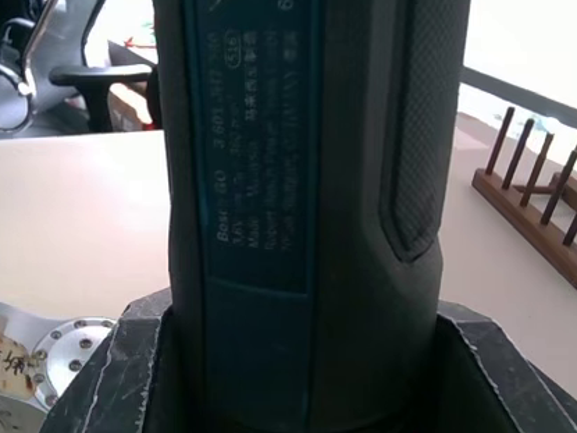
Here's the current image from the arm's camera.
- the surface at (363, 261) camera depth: 0.06 m
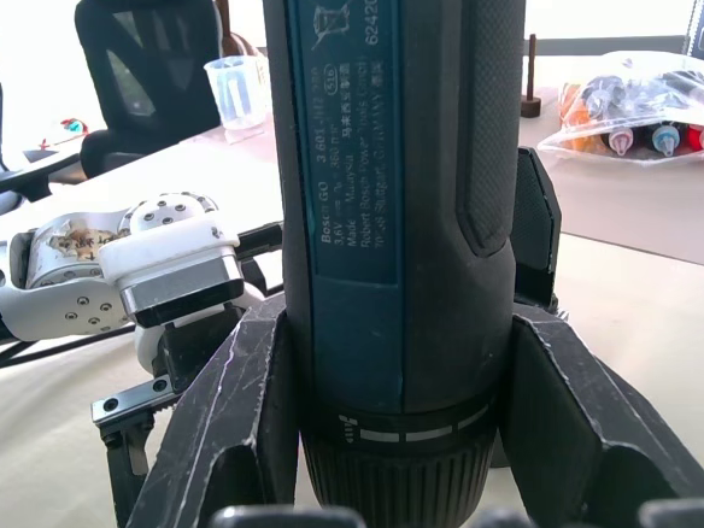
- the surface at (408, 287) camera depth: 0.07 m
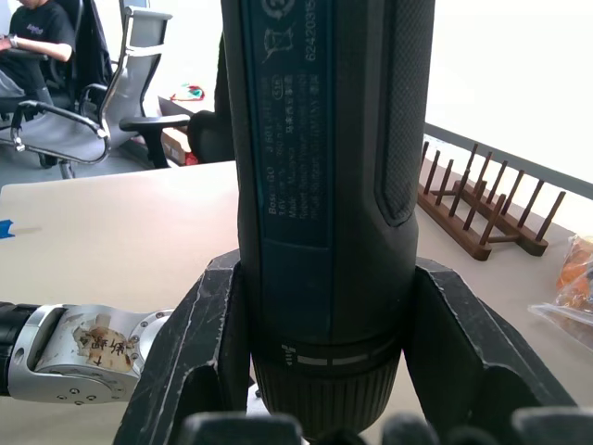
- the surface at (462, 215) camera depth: 0.61 m
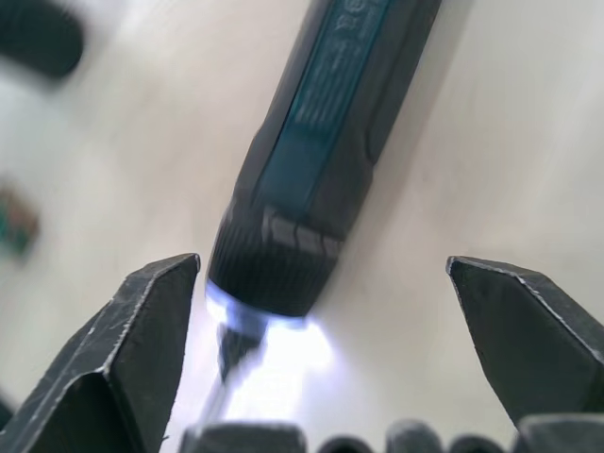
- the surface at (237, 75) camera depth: 0.15 m
